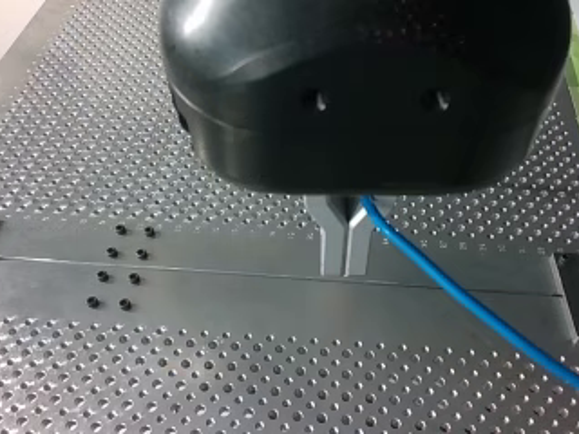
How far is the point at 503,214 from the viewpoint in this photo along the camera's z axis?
1.964ft

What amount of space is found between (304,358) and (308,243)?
133 millimetres

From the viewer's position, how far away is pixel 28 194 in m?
0.617

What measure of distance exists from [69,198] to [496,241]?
0.462 metres

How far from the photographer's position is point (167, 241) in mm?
571

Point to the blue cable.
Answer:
(476, 313)

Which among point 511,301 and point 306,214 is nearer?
point 511,301

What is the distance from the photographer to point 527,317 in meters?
0.511

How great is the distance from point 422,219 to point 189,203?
256mm

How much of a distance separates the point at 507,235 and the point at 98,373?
423 mm

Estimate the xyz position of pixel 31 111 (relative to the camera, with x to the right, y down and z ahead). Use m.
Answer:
(-0.328, -0.134, 0.716)

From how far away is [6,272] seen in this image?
54.4 centimetres

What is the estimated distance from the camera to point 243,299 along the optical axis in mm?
523

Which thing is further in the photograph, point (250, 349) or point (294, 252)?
point (294, 252)

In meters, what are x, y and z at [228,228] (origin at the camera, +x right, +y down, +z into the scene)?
(-0.064, 0.013, 0.583)

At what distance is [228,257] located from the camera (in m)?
0.557

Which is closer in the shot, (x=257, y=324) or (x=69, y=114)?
(x=257, y=324)

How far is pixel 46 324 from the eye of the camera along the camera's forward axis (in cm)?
50.4
